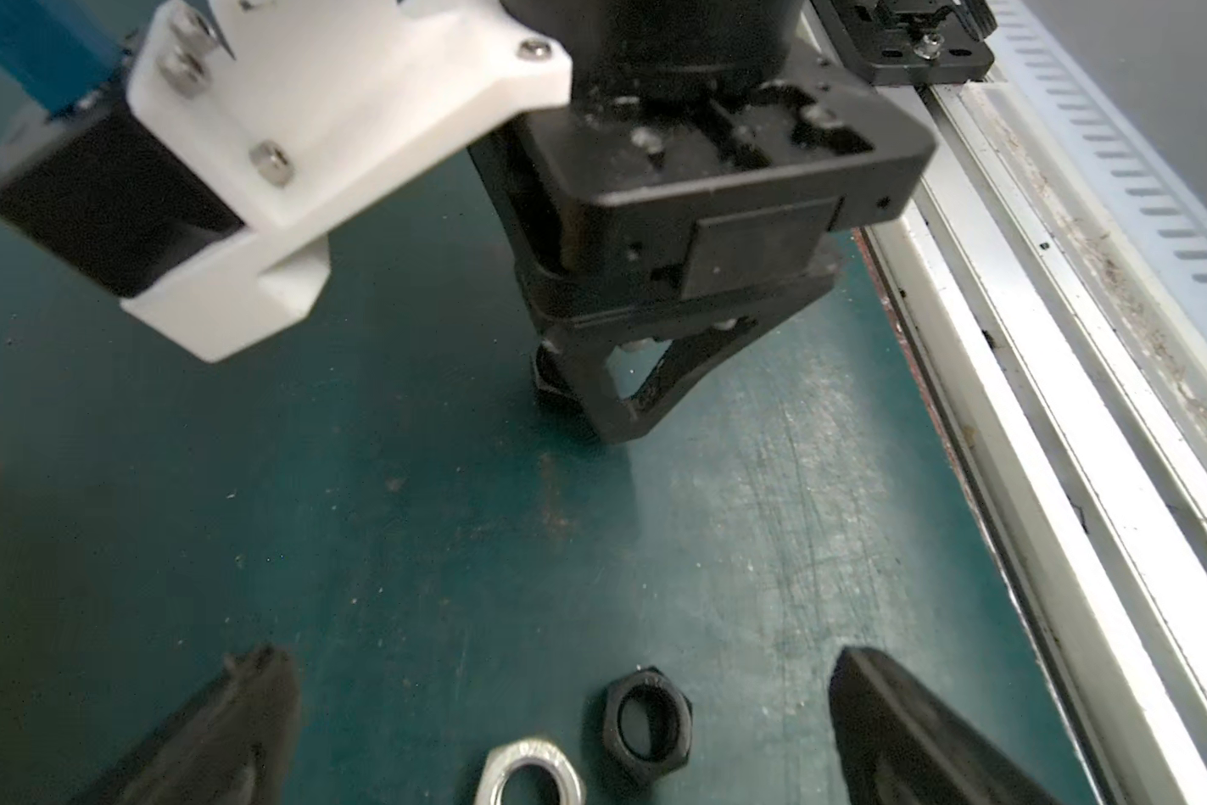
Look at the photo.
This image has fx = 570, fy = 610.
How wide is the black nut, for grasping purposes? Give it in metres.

approximately 0.022 meters

